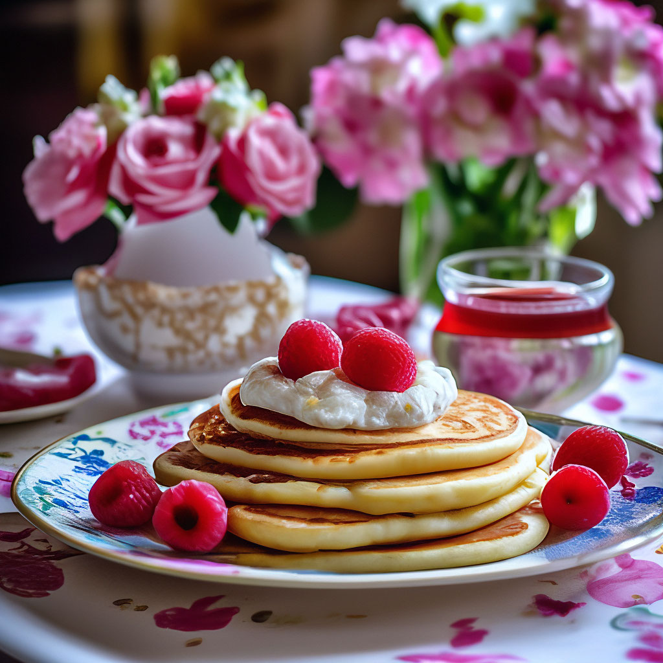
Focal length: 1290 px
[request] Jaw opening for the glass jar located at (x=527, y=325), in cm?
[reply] 7.6
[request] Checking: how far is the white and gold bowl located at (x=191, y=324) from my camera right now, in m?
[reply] 0.564
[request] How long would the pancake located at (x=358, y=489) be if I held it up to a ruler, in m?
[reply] 0.115
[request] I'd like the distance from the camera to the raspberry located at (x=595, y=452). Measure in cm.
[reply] 43.7
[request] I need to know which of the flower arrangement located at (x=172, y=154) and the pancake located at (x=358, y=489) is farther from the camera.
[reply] flower arrangement
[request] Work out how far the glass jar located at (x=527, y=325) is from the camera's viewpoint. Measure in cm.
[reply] 53.0
